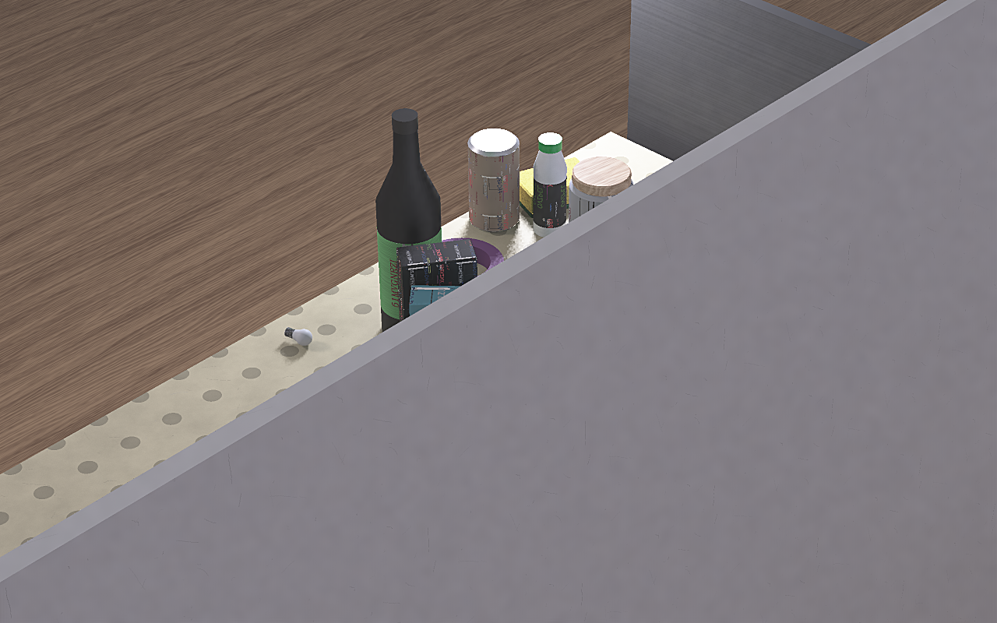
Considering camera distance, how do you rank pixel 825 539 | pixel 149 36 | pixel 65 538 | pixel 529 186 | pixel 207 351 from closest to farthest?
1. pixel 65 538
2. pixel 825 539
3. pixel 529 186
4. pixel 207 351
5. pixel 149 36

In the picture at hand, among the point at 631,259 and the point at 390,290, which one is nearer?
the point at 631,259

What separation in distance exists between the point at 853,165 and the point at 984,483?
27.69 inches

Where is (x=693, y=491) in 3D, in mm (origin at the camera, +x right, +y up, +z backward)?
(186, -171, -2027)

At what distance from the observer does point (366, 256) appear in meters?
3.91

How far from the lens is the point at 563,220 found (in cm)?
274.7

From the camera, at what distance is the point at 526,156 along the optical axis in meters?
4.19

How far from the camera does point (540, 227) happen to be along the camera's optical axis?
274.7 centimetres

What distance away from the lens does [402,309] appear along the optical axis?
2.42m

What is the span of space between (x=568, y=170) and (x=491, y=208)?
14.2 cm

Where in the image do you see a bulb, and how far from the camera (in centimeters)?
[299, 336], 255.4 centimeters

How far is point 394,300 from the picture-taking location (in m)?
2.53

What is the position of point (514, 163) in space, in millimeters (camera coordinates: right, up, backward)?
(20, 188, -2713)

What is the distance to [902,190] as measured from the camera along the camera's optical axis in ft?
6.85

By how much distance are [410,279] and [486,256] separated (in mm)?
316

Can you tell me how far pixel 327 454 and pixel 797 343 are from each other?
0.64m

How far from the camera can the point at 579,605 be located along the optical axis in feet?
6.42

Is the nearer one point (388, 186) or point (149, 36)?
point (388, 186)
